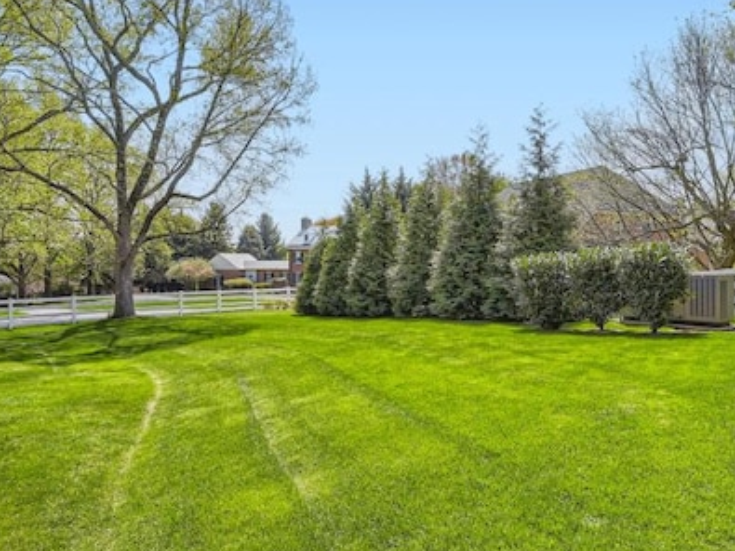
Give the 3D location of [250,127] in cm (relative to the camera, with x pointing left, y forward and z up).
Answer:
(393, 2087, 505)

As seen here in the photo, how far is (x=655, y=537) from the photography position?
3.43 m

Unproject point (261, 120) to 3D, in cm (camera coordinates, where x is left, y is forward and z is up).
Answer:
(356, 2088, 532)

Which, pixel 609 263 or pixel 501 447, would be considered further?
pixel 609 263

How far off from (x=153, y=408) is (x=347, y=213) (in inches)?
551

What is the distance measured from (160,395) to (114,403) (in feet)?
2.32

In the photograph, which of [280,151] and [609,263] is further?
[280,151]

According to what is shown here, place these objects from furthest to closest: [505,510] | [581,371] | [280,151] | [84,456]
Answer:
[280,151] → [581,371] → [84,456] → [505,510]

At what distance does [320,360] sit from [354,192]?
11.9 m

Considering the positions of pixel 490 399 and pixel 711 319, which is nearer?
pixel 490 399

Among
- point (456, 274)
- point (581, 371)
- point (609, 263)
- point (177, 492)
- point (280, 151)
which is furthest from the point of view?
point (280, 151)

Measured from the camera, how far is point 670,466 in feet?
14.2

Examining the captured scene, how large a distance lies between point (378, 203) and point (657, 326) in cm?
1074

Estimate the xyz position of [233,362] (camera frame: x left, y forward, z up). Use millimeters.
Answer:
(2309, 10817, -1503)

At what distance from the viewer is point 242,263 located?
195 ft

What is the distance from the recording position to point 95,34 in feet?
63.0

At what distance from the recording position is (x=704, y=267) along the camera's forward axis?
21825 mm

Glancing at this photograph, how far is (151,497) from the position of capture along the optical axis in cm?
487

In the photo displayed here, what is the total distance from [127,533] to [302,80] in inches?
742

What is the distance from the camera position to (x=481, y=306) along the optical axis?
1531 centimetres

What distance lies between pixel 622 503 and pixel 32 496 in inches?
175

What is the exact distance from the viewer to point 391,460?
502 cm

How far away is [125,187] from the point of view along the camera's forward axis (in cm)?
2034
